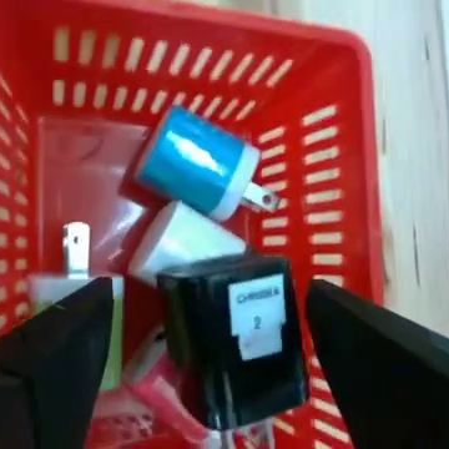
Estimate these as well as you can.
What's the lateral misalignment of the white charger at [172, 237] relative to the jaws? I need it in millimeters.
11 mm left

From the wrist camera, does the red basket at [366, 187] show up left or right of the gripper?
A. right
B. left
A

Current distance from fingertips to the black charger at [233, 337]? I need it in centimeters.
1.6 cm

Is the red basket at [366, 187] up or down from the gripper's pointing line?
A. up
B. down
A

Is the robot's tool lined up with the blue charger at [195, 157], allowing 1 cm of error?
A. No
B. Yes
A

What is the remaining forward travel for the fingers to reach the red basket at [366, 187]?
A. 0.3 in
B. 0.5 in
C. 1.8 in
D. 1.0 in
D

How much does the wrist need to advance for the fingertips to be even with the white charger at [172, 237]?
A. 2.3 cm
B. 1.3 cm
A

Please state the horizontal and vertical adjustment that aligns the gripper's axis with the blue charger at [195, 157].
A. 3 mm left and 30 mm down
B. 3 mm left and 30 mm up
B

